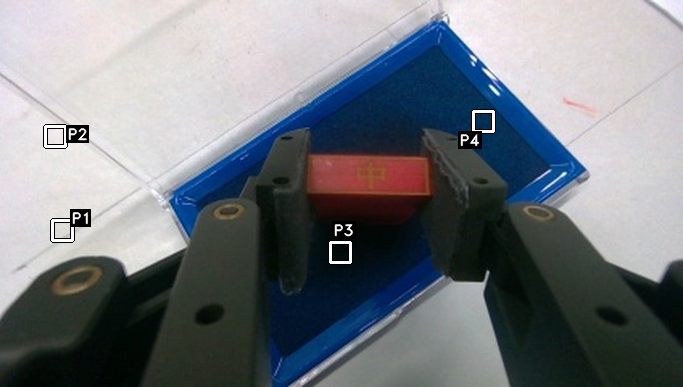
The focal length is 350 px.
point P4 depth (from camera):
132 mm
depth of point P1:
153 mm
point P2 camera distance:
166 mm
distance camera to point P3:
125 mm
